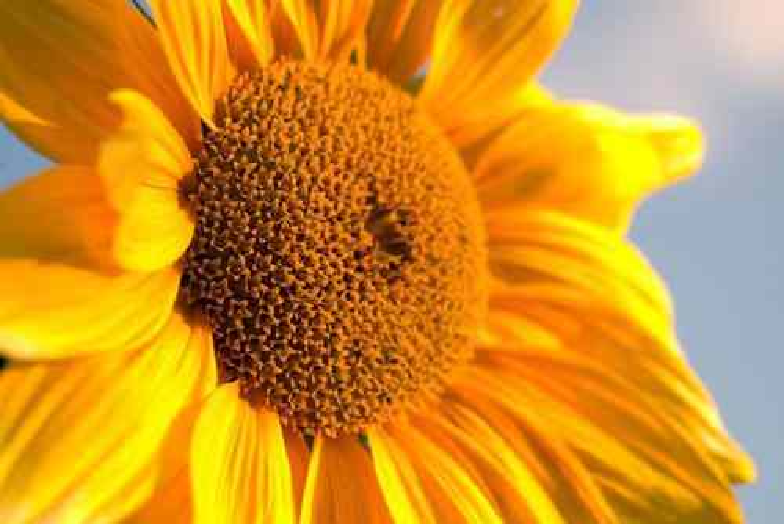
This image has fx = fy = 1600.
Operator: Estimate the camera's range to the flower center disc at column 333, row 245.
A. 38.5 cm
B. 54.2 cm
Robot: A. 38.5 cm
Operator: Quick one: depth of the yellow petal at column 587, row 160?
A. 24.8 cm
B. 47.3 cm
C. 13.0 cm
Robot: B. 47.3 cm
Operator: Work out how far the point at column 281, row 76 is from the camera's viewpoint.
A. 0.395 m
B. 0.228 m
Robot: A. 0.395 m
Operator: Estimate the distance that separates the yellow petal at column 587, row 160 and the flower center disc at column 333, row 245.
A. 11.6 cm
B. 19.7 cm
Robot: A. 11.6 cm
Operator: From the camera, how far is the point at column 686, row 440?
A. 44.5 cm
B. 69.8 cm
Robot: A. 44.5 cm
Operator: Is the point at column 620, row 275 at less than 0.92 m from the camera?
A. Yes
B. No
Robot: A. Yes
